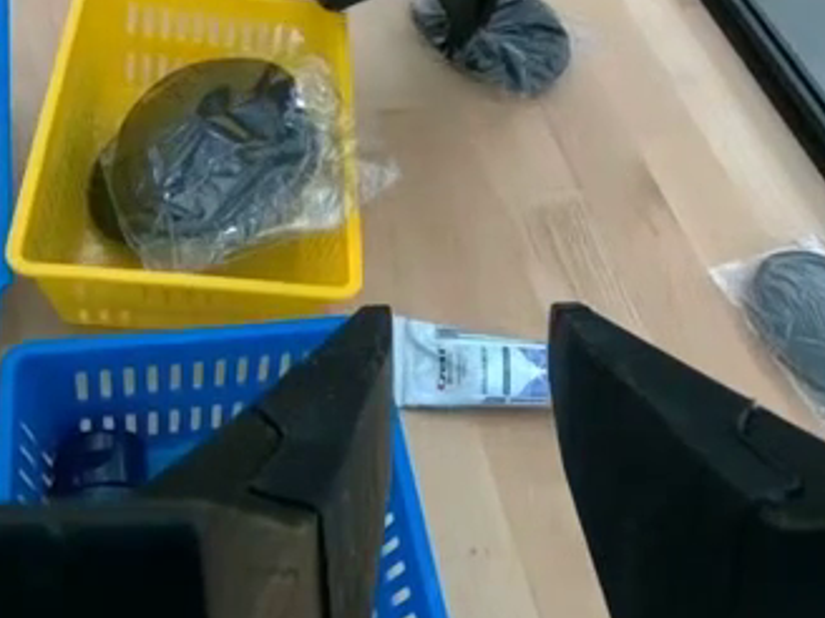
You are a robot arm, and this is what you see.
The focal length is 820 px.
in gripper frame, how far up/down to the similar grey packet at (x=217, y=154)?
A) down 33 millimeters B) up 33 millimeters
A
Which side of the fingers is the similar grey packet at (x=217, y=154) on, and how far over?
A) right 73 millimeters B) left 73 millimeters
B
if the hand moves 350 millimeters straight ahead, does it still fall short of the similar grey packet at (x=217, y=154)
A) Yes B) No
B
